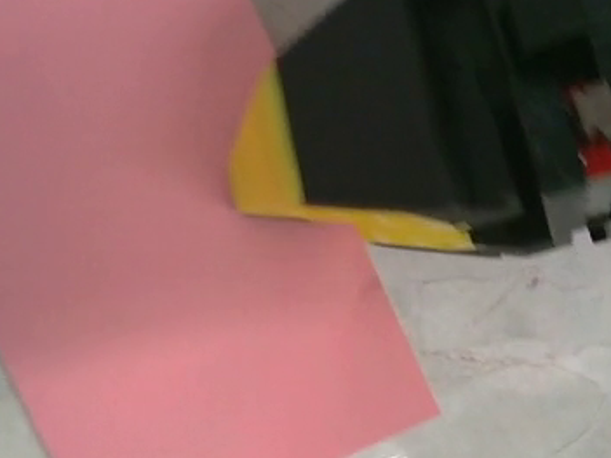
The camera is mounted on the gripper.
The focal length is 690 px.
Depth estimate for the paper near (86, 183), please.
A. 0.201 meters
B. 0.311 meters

A.

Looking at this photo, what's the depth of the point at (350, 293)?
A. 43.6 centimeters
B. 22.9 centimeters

B.

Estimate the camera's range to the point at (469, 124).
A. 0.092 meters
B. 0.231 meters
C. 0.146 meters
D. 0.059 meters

C.

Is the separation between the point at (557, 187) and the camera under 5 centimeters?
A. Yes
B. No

B.

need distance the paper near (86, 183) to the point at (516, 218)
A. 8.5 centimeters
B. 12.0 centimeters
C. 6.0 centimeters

B.

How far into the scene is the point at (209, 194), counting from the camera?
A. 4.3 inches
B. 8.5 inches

B.

